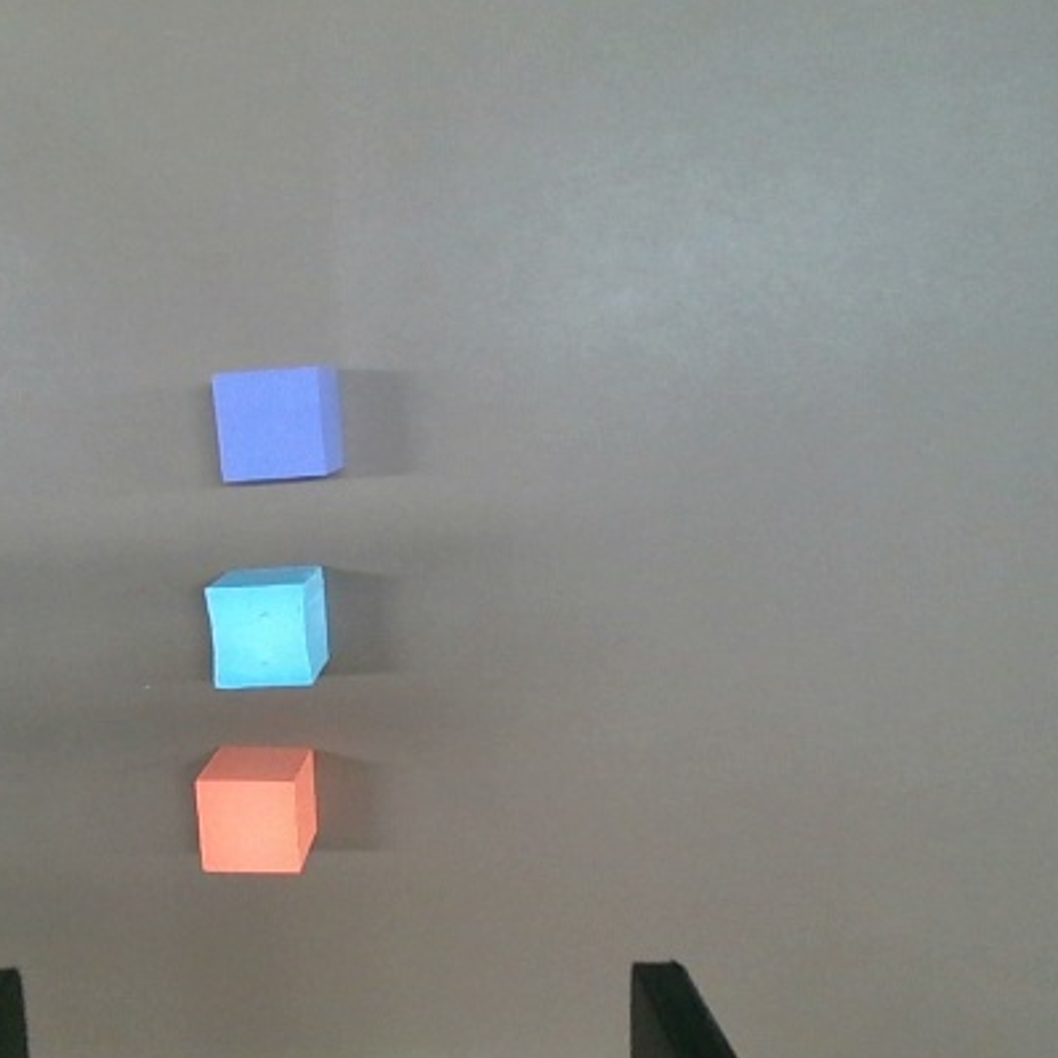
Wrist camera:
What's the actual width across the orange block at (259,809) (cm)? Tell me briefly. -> Around 7.1 cm across.
